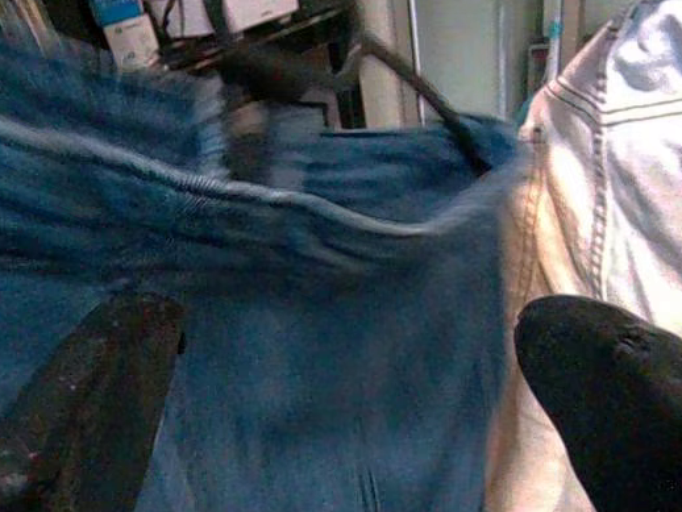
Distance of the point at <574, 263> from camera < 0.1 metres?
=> Nope.
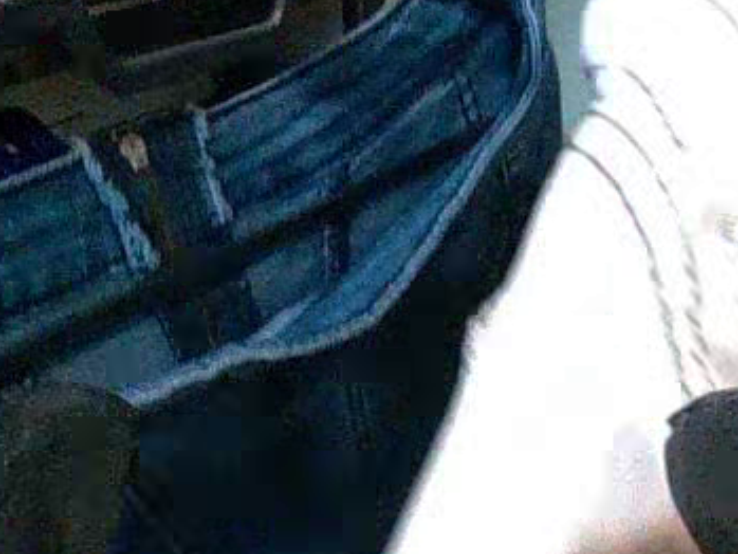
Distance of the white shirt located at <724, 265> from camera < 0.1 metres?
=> Nope.
